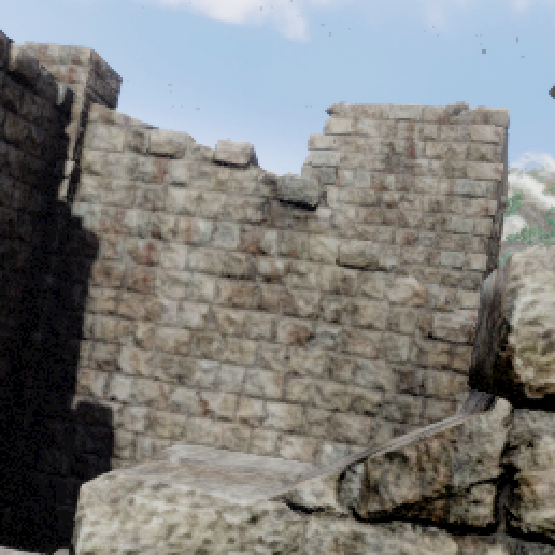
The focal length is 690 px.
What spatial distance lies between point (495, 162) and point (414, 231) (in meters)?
2.36

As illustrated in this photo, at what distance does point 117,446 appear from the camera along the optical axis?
1161 centimetres

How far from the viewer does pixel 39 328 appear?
39.0 ft

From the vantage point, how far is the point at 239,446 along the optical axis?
11.2 metres

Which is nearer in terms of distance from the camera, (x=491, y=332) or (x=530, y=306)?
(x=530, y=306)

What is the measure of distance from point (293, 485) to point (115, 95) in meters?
12.6

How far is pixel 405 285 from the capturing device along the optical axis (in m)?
11.2

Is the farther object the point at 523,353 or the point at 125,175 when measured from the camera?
the point at 125,175

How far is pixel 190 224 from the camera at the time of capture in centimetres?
1202

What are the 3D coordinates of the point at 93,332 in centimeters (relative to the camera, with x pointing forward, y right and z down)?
(1199, -316, 100)

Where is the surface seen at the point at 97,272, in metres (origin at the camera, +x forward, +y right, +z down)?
(12.17, -3.09, -0.03)

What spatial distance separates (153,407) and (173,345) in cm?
111

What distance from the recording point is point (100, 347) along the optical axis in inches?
469

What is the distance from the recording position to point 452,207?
15919 millimetres

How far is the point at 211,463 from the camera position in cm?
247

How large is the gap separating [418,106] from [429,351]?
7.62 meters

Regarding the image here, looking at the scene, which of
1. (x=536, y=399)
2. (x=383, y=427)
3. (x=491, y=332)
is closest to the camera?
(x=536, y=399)

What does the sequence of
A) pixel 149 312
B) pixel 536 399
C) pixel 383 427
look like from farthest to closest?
pixel 149 312, pixel 383 427, pixel 536 399

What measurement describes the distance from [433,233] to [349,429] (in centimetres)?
653

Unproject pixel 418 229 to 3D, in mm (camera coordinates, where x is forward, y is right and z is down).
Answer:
(16091, 3297, -1053)

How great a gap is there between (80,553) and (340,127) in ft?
51.9

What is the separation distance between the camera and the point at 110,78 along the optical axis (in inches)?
527

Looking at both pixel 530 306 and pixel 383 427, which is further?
pixel 383 427
